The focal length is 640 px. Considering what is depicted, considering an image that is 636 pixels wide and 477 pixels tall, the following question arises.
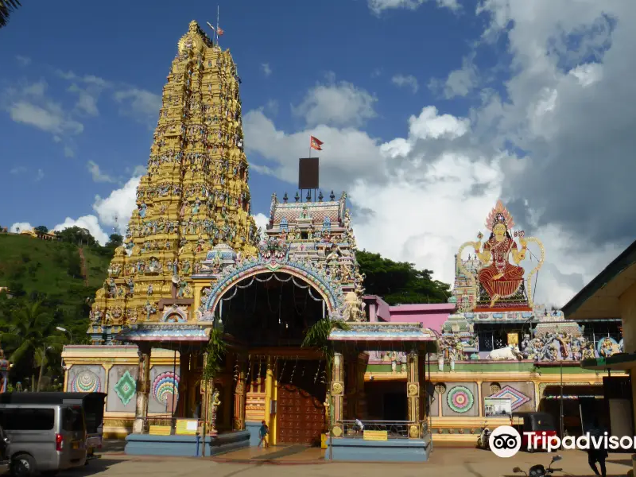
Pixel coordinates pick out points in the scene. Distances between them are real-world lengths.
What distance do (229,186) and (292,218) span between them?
682 inches

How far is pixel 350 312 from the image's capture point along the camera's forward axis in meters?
21.3

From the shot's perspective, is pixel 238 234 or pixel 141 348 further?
pixel 238 234

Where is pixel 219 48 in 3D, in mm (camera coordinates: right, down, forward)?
(-9674, -18523, 61946)

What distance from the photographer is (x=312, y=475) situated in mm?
16109

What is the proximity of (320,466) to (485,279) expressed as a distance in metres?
28.8

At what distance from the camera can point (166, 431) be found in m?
20.9

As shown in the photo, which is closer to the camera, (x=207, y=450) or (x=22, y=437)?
(x=22, y=437)

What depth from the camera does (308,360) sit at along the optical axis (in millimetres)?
24872

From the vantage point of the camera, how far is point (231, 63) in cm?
6202

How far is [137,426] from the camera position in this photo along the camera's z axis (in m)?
21.3

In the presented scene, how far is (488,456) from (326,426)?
5768 mm

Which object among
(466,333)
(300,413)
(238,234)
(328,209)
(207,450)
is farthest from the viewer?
(238,234)

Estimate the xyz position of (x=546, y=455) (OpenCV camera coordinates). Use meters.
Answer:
(7.85, 7.47, 21.91)

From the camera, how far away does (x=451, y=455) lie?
71.8 feet

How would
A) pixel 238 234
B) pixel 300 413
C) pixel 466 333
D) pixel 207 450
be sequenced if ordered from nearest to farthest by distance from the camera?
pixel 207 450 → pixel 300 413 → pixel 466 333 → pixel 238 234

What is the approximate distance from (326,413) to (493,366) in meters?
7.63

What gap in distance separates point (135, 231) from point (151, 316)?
32.7 feet

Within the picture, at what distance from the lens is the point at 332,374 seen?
20789 millimetres

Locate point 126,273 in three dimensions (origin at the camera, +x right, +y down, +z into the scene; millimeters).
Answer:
(-16011, 2895, 52990)

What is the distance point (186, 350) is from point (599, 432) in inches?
557

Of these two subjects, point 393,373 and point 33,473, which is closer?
point 33,473

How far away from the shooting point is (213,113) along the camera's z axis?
189 ft
